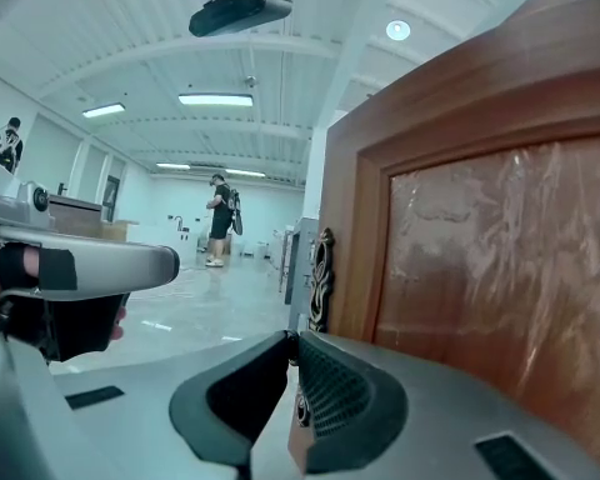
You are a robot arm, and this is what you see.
Seen from the camera, the point at (270,185) lies at a depth of 513 cm.
The camera sees the point at (164,158) at a depth of 462 cm.
Measured from the camera, the point at (298,196) is 522 cm away.
The point at (319,166) has a depth from the camera of 319 cm.
From the look of it, the point at (279,66) is 201 cm from the camera.
Going straight from the point at (238,248) to the point at (279,66) covers 433 cm.
The z-distance from the camera to the point at (216,114) is 312 cm.
